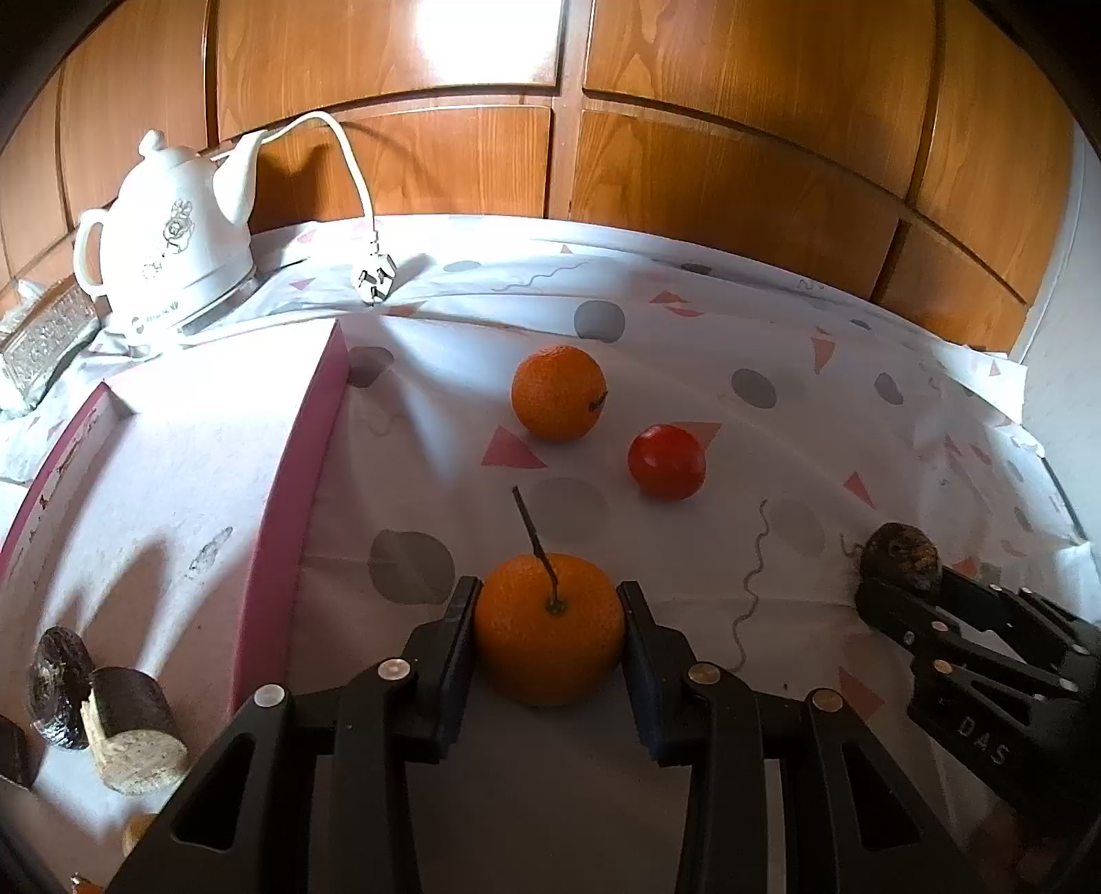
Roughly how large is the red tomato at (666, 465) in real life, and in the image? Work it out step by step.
Real span ~ 2.9 cm
Edge pixels: (666, 424), (666, 499)
Apparent span = 499 - 424 = 75 px
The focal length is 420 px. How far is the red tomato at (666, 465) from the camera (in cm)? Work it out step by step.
Distance from the camera = focal length * real span / apparent span = 420 * 2.9 / 75 = 16.2 cm
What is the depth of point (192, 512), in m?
0.128
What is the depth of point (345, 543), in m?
0.131
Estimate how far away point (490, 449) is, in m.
0.168
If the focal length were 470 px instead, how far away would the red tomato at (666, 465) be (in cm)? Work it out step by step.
Distance from the camera = focal length * real span / apparent span = 470 * 2.9 / 75 = 18.2 cm
